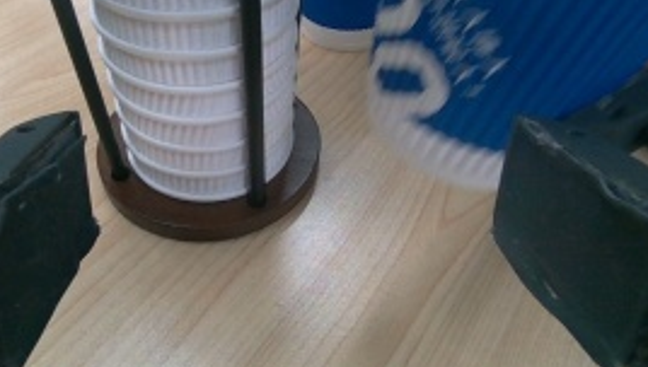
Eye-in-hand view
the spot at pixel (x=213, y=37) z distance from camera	6.5 inches
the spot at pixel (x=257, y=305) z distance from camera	8.2 inches
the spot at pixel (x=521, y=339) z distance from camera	8.3 inches
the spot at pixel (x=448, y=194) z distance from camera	10.1 inches
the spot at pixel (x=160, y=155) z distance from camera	8.2 inches
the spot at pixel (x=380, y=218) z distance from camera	9.5 inches
